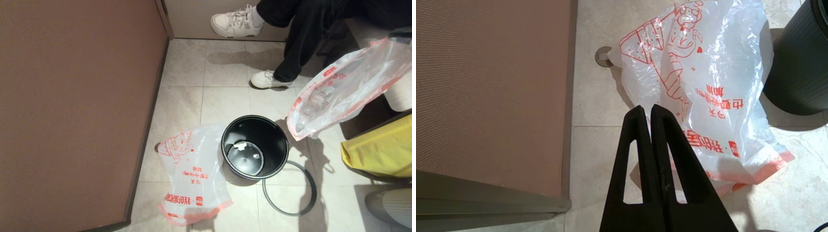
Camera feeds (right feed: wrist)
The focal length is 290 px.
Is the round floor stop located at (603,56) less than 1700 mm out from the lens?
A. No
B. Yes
B
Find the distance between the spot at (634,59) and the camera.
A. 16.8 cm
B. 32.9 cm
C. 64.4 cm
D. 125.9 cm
C
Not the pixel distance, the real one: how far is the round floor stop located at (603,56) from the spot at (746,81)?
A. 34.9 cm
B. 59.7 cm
A
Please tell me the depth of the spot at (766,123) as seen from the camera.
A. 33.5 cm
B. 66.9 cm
B
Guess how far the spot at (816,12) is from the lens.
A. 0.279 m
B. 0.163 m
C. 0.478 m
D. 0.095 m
C
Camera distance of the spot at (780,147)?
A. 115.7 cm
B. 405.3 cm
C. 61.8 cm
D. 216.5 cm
C
